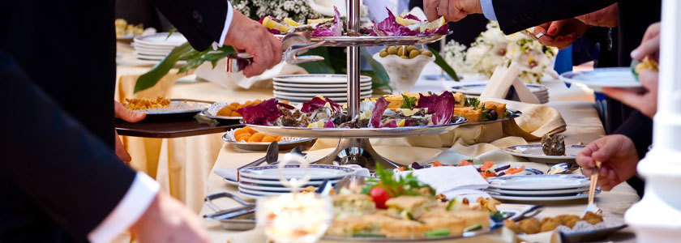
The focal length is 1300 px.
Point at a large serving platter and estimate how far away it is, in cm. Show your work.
Position in the image: (356, 130)
Edges: (244, 124), (466, 121)
Apparent span = √((466 − 244)² + (124 − 121)²) = 222 px
True span ≈ 45.8 cm
Distance from the camera = focal length × true span ÷ apparent span = 1300 × 45.8 ÷ 222 = 268.2 cm
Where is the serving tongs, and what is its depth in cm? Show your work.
Position in the image: (288, 55)
Edges: (227, 64), (325, 41)
Apparent span = √((325 − 227)² + (64 − 41)²) = 101 px
True span ≈ 20.5 cm
Distance from the camera = focal length × true span ÷ apparent span = 1300 × 20.5 ÷ 101 = 263.9 cm
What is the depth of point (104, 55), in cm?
220.3
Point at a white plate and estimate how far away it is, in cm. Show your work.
Position in the image: (296, 172)
Edges: (239, 172), (354, 171)
Apparent span = √((354 − 239)² + (172 − 171)²) = 115 px
True span ≈ 22.0 cm
Distance from the camera = focal length × true span ÷ apparent span = 1300 × 22.0 ÷ 115 = 248.7 cm
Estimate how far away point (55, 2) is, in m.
2.090
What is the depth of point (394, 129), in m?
2.650
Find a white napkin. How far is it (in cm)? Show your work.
Position in the image: (449, 177)
Edges: (397, 173), (486, 181)
Apparent span = √((486 − 397)² + (181 − 173)²) = 89 px
True span ≈ 17.0 cm
Distance from the camera = focal length × true span ÷ apparent span = 1300 × 17.0 ÷ 89 = 248.3 cm
